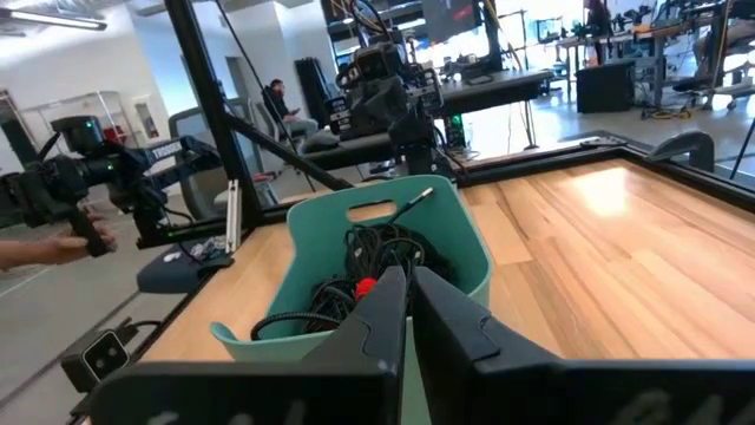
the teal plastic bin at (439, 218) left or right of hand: right
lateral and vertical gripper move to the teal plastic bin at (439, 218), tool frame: right 5.8 centimetres / down 9.2 centimetres
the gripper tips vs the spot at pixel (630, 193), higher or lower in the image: lower
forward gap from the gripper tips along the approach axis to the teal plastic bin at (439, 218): 28.4 centimetres
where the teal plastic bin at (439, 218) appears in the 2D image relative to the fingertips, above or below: above
